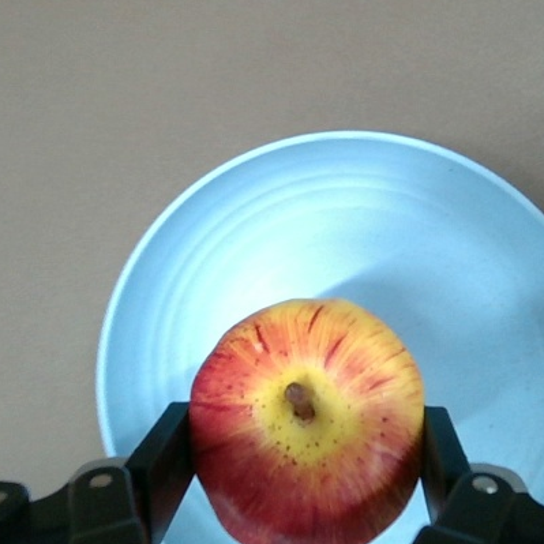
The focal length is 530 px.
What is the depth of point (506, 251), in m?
0.21
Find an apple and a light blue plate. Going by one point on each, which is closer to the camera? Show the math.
Apple: at (307, 405), depth ≈ 13.6 cm
Light blue plate: at (389, 222), depth ≈ 21.6 cm
Comparison: 13.6 < 21.6
Closer to the camera: apple
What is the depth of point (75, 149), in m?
0.24
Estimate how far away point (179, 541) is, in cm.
21.6
